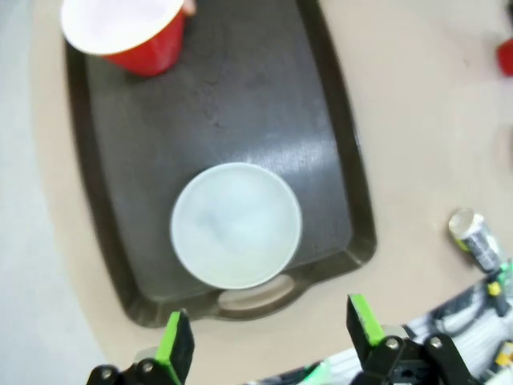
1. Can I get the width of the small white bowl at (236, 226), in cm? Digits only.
11.4
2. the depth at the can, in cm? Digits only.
30.9
